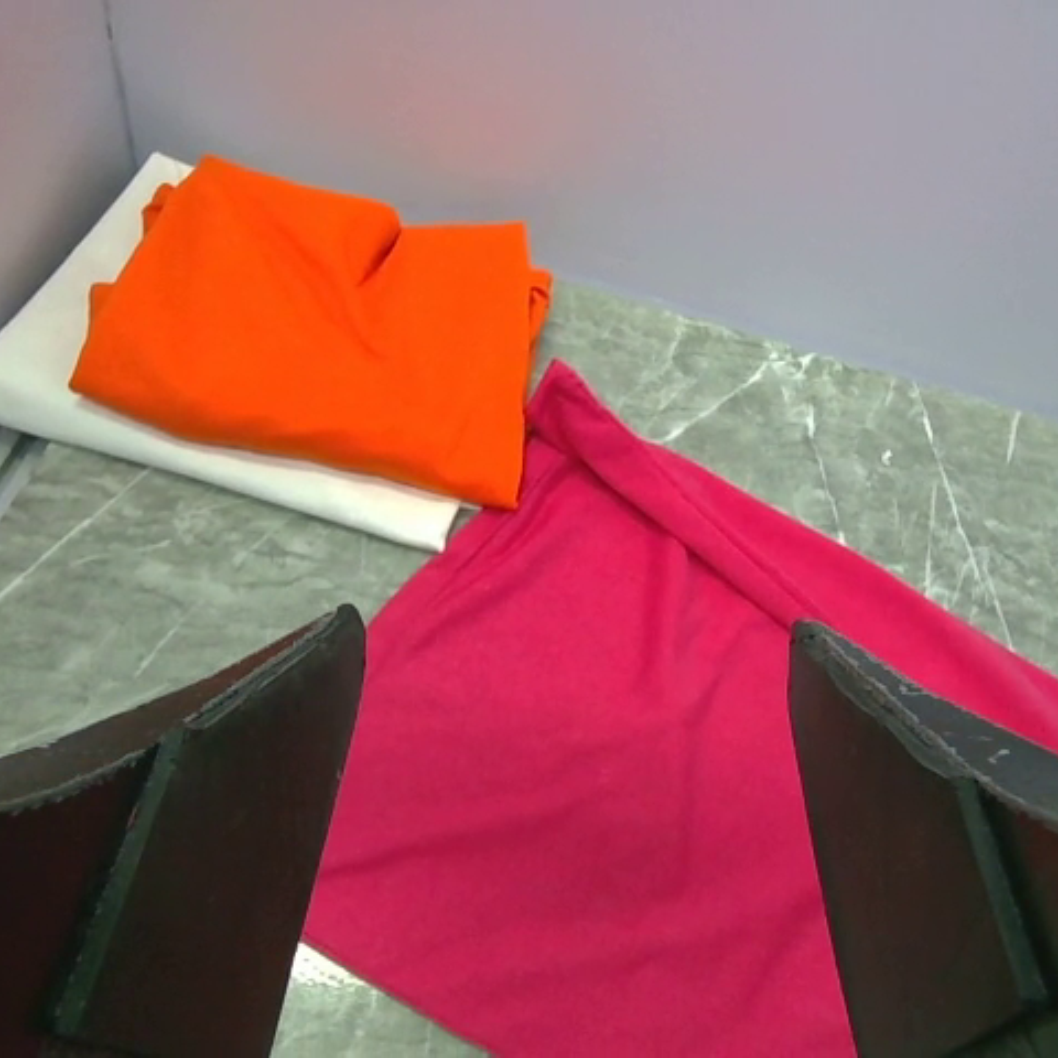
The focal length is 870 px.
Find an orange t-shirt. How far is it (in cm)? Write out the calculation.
Location: (281, 320)
Edges: (118, 280), (529, 370)
Size in the image = √((529 − 118)² + (370 − 280)²) = 421 px
True size ≈ 22.3 cm
Depth = focal length × true size ÷ size in the image = 870 × 22.3 ÷ 421 = 46.1 cm
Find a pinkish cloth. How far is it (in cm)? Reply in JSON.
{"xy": [569, 869], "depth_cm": 39.9}
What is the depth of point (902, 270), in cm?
60.7
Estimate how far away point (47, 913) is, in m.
0.067
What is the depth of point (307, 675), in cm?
12.3
